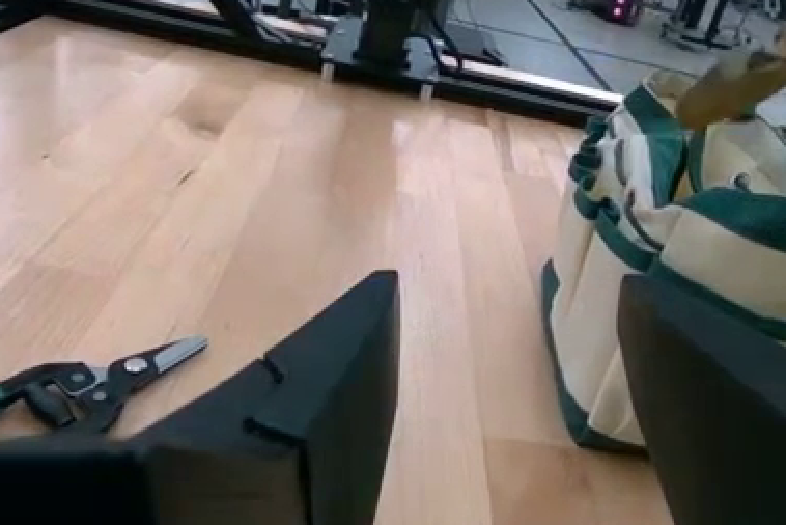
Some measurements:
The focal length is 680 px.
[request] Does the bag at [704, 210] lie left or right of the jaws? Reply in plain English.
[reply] To line up with the bag at [704, 210], the gripper must shift right.
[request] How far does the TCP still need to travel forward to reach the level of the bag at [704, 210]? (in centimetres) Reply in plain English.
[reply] Looking down the gripper's axis, the fingertips are behind the bag at [704, 210] by 14.6 centimetres.
